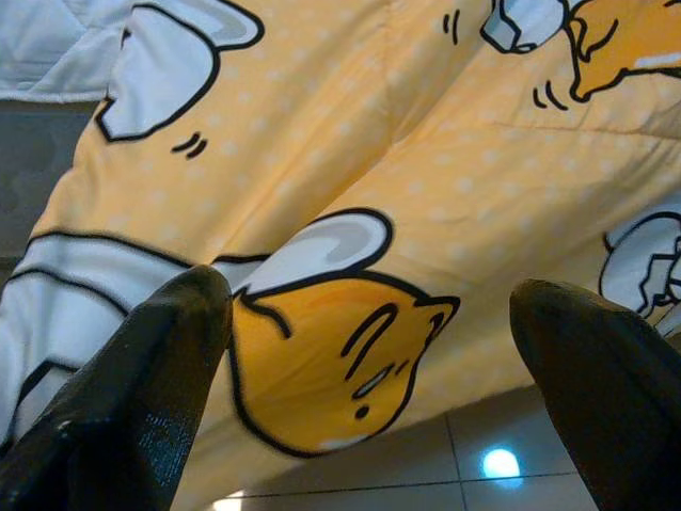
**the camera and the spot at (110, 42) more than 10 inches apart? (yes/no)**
yes

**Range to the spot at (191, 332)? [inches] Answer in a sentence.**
From the viewpoint of this photo, the spot at (191, 332) is 3.1 inches away.

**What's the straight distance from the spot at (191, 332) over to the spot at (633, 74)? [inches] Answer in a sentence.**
The vector from the spot at (191, 332) to the spot at (633, 74) has a length of 13.6 inches.

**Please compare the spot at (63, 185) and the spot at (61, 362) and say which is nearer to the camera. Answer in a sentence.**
Of the two, the spot at (63, 185) and the spot at (61, 362), the one nearest the camera is the spot at (61, 362).

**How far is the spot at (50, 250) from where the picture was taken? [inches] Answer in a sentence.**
From where the picture was taken, the spot at (50, 250) is about 9.2 inches away.

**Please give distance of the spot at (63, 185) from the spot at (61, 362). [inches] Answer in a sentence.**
The direct distance between the spot at (63, 185) and the spot at (61, 362) works out to 4.3 inches.

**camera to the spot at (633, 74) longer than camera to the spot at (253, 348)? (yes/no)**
yes

